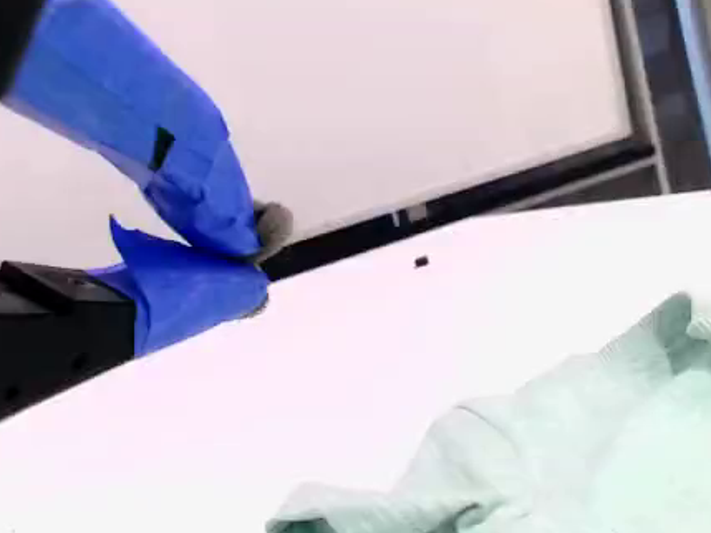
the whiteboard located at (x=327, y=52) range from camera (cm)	87.7
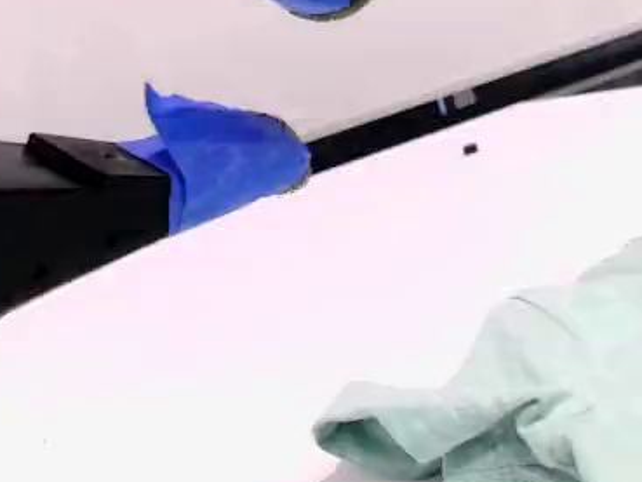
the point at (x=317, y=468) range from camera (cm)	20.6
